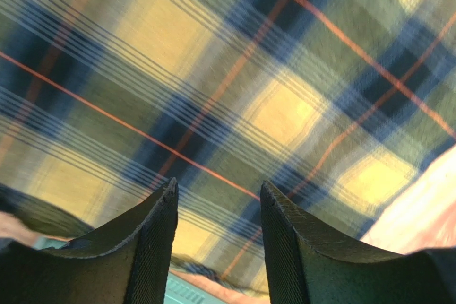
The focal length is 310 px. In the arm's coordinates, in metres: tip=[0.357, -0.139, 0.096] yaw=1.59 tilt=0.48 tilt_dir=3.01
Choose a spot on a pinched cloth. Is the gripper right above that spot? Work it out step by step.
Pinched cloth: at (105, 84)
Spot straight below the gripper: (210, 128)
Gap right in the image ~ -0.071 m
Gap up in the image ~ 0.034 m
Image right, in the arm's axes = (cos(yaw), sin(yaw)) = (cos(1.59), sin(1.59)) = (-0.019, 1.000)
Image up, in the arm's axes = (-sin(yaw), cos(yaw)) = (-1.000, -0.019)
Move = gap right * image right + gap up * image up = -0.071 * (-0.019, 1.000) + 0.034 * (-1.000, -0.019) = (-0.033, -0.072) m
Target = tip + move = (0.357, -0.139) + (-0.033, -0.072) = (0.324, -0.211) m
Length of the move = sqrt((-0.033)**2 + (-0.072)**2) = 0.079 m
Lined up (within 0.02 m)? 0.079 >= 0.02, so no
